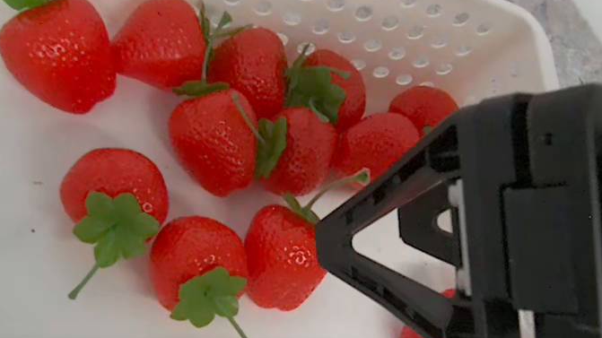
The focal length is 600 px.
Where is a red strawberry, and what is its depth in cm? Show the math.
Pixel: (249, 63)
Opposite edges: (222, 42), (287, 91)
Apparent span = √((287 - 222)² + (91 - 42)²) = 81 px
True span ≈ 3.5 cm
Distance from the camera = focal length · true span / apparent span = 600 · 3.5 / 81 = 25.9 cm
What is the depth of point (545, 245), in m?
0.133
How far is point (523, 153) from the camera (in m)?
0.139
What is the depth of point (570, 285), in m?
0.130
